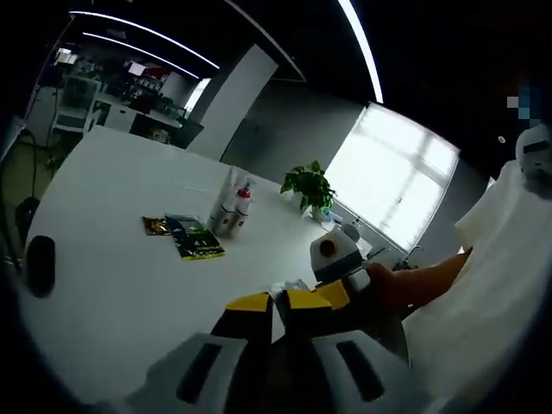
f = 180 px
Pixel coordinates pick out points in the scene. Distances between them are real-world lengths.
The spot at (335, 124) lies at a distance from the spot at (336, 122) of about 61 mm.
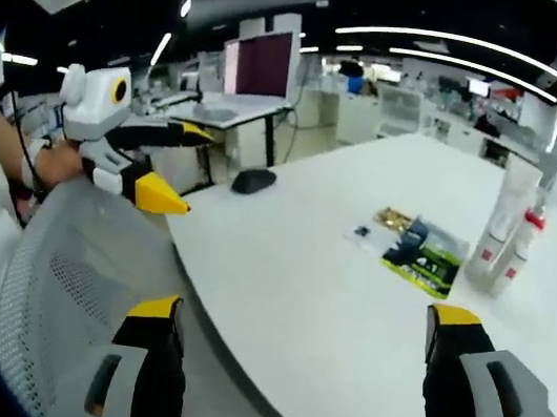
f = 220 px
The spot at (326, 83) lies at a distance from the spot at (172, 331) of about 3463 mm.
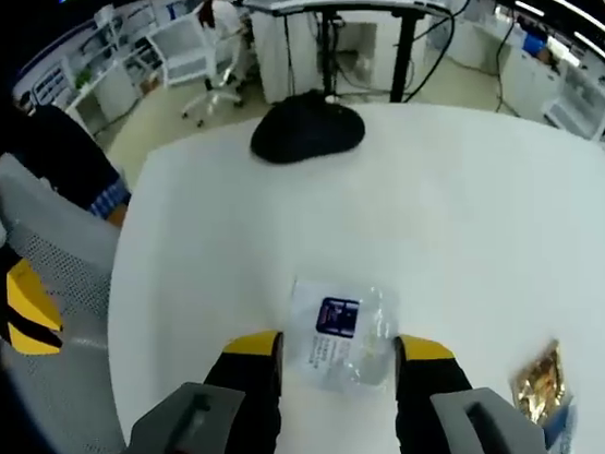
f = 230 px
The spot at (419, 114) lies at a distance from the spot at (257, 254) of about 228 mm.
